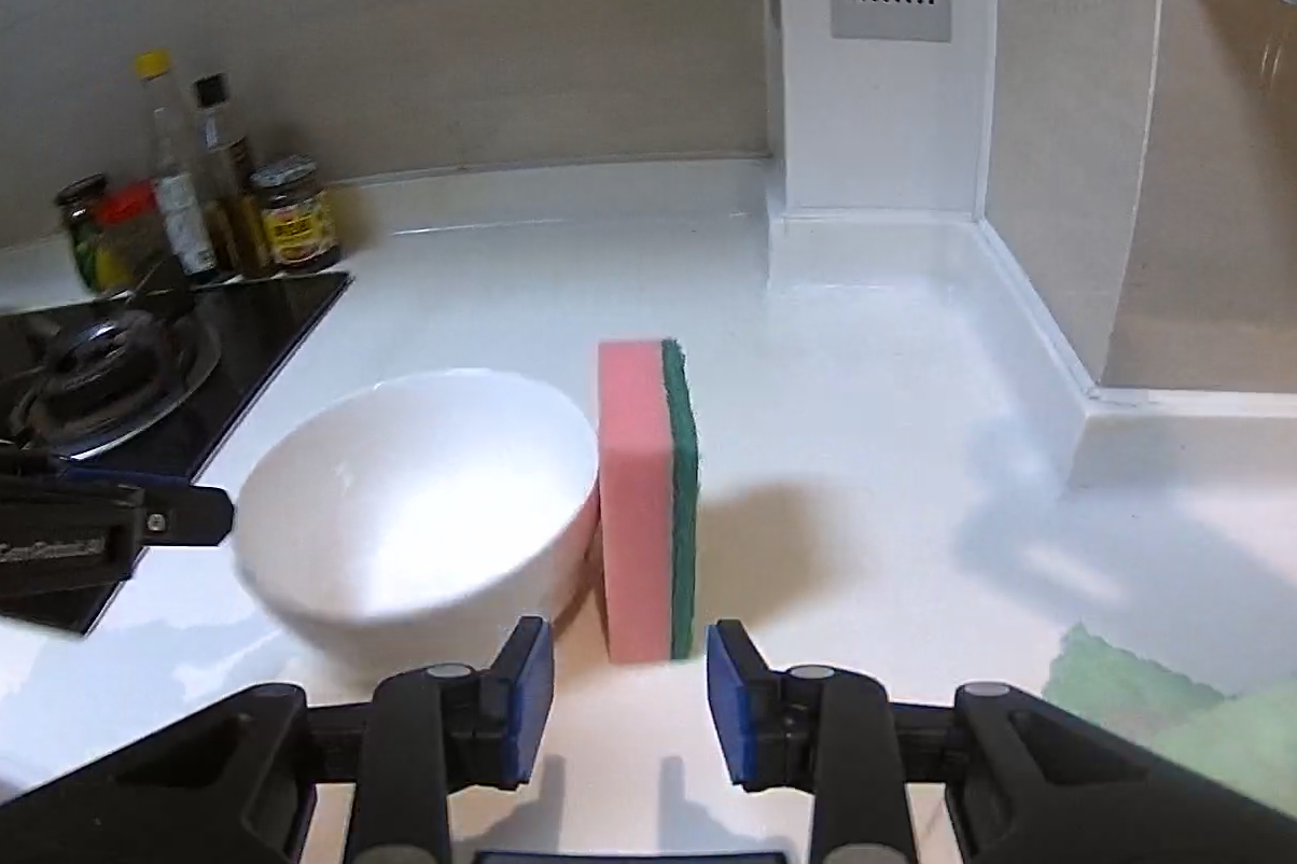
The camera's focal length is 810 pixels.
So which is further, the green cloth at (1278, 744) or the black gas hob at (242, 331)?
The black gas hob.

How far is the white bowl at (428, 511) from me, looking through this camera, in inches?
16.1 inches.

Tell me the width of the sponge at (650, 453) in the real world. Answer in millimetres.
34 millimetres.

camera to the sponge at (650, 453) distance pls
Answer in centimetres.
26.9 centimetres.

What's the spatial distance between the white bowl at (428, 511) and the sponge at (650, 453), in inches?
7.1 inches.

